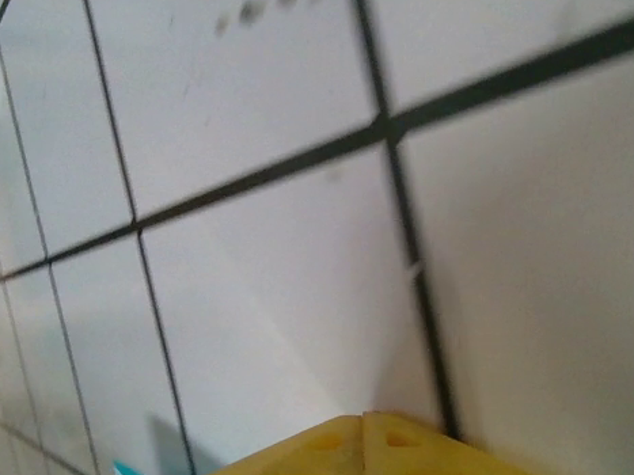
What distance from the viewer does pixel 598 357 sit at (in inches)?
2.45

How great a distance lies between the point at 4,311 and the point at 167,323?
0.726ft

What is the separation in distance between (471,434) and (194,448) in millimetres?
100

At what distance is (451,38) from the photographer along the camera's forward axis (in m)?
0.070

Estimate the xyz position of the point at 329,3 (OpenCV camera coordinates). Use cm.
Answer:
(0.2, -3.7, 8.6)

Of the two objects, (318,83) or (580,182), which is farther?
(318,83)

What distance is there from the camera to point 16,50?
215 mm

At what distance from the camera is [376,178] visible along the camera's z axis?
0.085 metres

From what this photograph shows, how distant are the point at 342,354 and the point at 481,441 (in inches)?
1.17

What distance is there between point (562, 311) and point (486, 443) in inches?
0.98

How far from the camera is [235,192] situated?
0.379ft

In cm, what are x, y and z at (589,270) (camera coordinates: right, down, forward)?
(3.2, 0.4, 6.1)

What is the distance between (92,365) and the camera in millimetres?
212

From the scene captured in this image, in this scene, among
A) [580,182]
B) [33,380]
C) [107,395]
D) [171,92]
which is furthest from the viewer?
[33,380]

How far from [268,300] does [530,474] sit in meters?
0.061

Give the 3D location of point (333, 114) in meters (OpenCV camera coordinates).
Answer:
(0.003, -0.020, 0.090)

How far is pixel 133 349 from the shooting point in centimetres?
17.6

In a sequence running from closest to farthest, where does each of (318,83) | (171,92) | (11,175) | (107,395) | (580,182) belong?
(580,182)
(318,83)
(171,92)
(107,395)
(11,175)

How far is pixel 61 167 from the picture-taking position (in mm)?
199

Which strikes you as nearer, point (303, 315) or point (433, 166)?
point (433, 166)

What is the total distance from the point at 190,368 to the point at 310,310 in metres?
0.059

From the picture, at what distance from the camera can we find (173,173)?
0.443 feet
